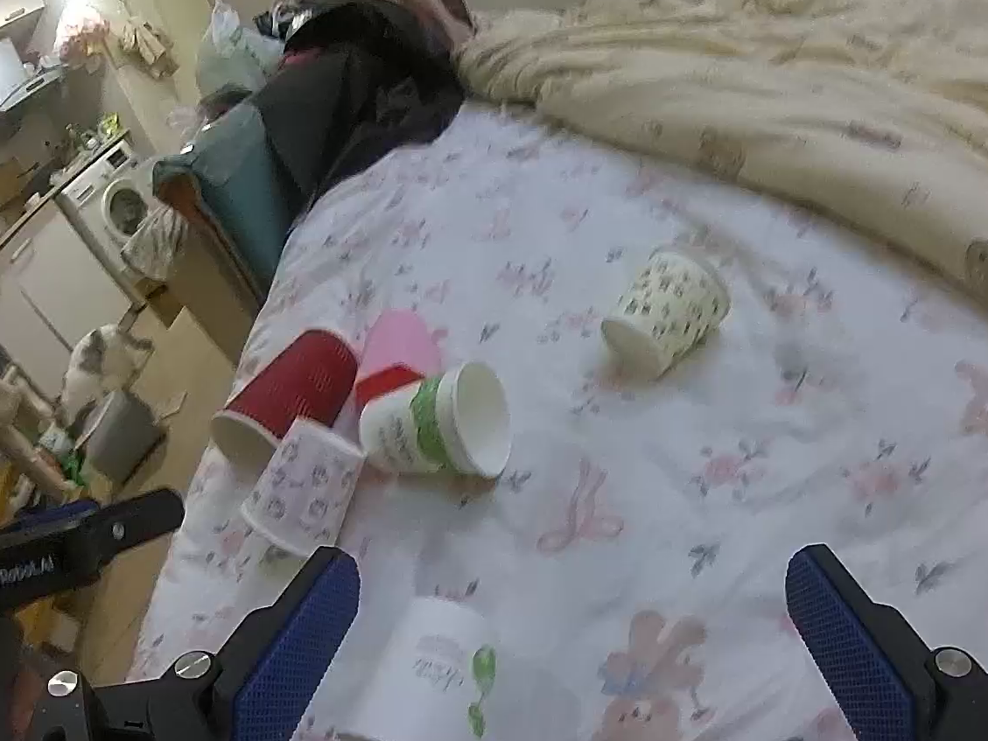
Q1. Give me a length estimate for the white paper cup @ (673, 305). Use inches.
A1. 3.7 inches

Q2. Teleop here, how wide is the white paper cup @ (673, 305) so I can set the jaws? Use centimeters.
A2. 6.1 centimeters

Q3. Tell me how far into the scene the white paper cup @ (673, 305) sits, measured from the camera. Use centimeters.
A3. 34.4 centimeters

